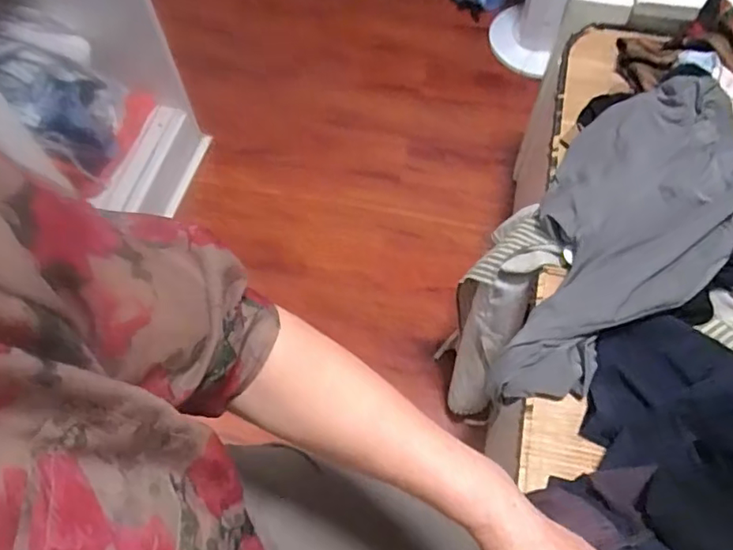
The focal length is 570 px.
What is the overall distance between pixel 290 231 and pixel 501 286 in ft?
2.201

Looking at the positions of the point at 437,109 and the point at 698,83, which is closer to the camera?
the point at 698,83

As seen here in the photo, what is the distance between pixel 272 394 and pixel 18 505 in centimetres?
16.7

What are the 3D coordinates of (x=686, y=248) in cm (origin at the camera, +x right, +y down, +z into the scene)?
(36.5, -3.0, 63.7)

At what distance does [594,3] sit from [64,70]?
1.020 metres

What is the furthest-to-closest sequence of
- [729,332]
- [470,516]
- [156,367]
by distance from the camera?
[729,332]
[470,516]
[156,367]

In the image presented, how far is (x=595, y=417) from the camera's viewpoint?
0.630 metres

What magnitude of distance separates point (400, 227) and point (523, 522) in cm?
98.6

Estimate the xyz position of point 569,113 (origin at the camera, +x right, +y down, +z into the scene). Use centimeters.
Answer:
(31.4, -24.9, 87.2)

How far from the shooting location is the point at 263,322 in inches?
14.18

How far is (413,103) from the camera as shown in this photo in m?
1.665

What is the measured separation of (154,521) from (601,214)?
618mm

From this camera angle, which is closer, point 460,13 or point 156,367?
point 156,367

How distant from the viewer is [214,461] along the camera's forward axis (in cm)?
32.6

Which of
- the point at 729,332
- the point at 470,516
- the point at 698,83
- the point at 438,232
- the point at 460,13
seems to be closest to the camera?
the point at 470,516

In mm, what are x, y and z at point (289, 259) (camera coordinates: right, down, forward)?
(-176, -35, 1319)

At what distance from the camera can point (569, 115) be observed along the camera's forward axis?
87.4cm

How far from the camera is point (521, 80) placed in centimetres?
150.7

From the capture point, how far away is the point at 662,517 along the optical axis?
21.53 inches

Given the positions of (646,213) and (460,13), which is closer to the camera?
(646,213)

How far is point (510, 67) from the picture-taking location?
1.498m

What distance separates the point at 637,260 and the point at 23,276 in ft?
2.053

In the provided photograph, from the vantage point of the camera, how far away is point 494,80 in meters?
1.565
